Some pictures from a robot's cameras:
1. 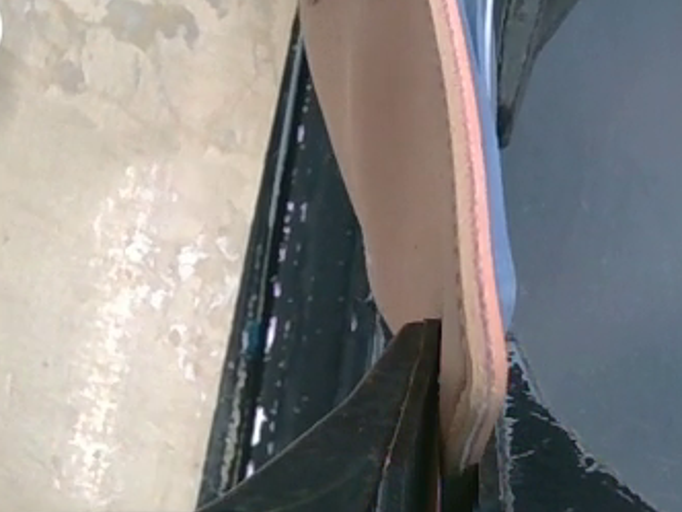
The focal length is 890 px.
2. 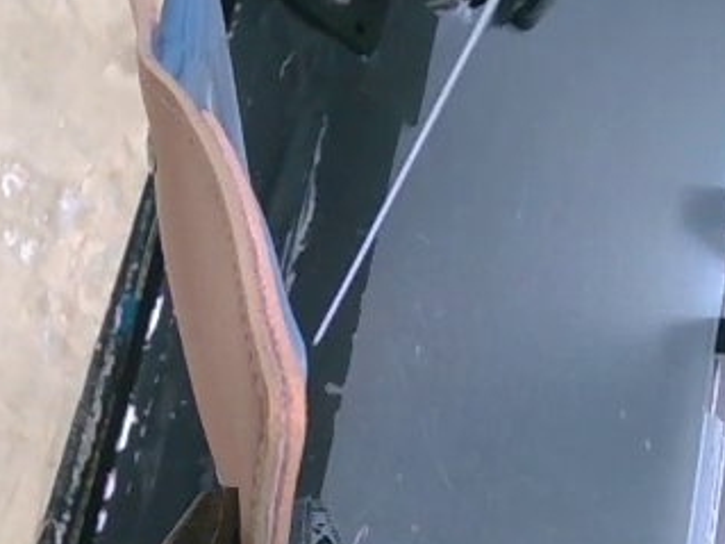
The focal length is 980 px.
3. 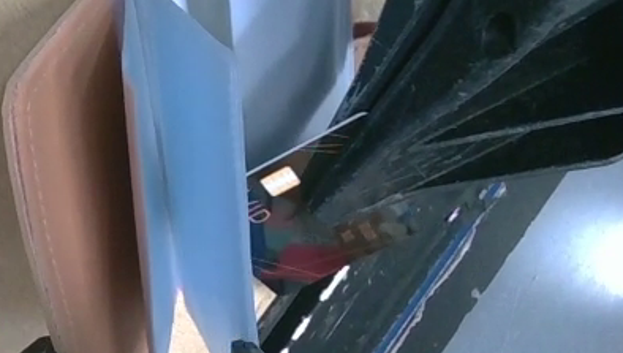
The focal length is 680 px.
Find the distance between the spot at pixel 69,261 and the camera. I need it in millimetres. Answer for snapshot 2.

366 mm

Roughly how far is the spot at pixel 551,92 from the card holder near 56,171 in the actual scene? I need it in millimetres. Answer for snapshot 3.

109 mm

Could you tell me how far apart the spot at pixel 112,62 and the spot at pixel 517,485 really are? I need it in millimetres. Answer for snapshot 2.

330 mm

